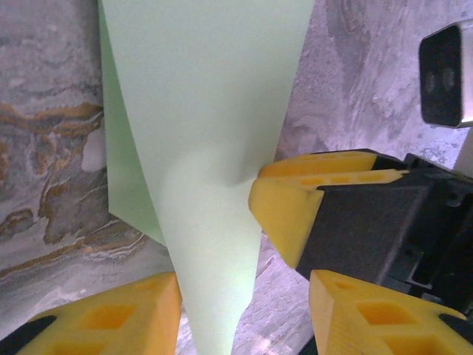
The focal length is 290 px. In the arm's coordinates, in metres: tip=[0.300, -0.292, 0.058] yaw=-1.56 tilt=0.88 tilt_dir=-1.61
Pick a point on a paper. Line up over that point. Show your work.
Paper: pixel (205, 68)
Spot straight below the gripper: (162, 233)
Offset right in the image ≈ 0.028 m
Offset up in the image ≈ 0.060 m
Image right, in the arm's axes = (cos(yaw), sin(yaw)) = (cos(-1.56), sin(-1.56)) = (0.011, -1.000)
Image up, in the arm's axes = (-sin(yaw), cos(yaw)) = (1.000, 0.011)
Move = offset right * image right + offset up * image up = 0.028 * (0.011, -1.000) + 0.060 * (1.000, 0.011) = (0.060, -0.027) m
Target = tip + move = (0.300, -0.292) + (0.060, -0.027) = (0.360, -0.319) m
Length of the move = sqrt(0.060^2 + (-0.027)^2) = 0.066 m
Already lined up (within 0.02 m)? 0.066 >= 0.02, so no
